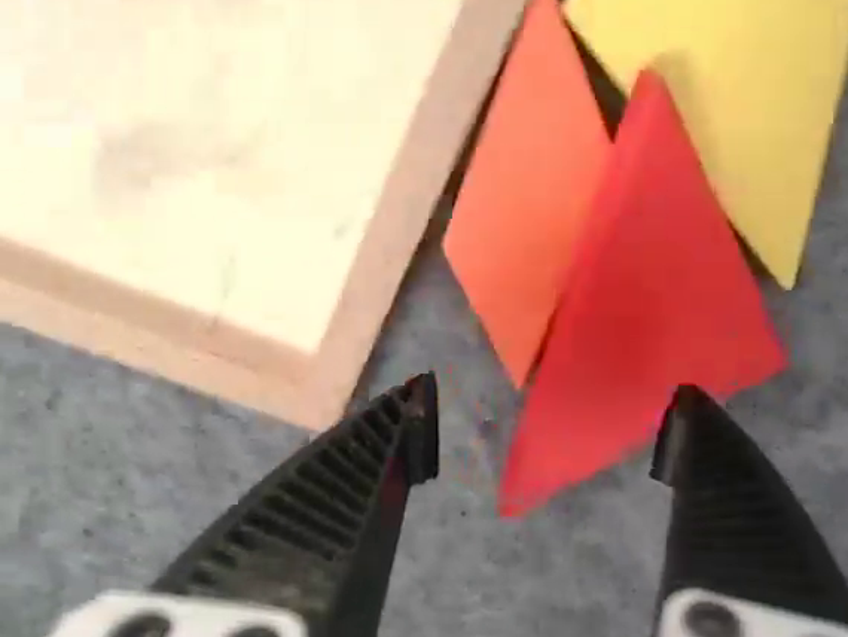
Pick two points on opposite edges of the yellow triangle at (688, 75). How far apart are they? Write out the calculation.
Actual size ≈ 4.4 cm
Edge pixels: (589, 51), (835, 111)
Apparent size = √((835 − 589)² + (111 − 51)²) = 253 px
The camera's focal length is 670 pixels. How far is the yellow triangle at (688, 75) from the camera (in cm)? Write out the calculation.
Distance from the camera = focal length × actual size / apparent size = 670 × 4.4 / 253 = 11.7 cm
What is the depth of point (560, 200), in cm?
12.2
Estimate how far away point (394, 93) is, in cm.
11.7
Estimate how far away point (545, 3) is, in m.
0.111
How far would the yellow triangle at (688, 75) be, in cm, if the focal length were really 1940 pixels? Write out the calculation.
Distance from the camera = focal length × actual size / apparent size = 1940 × 4.4 / 253 = 33.7 cm
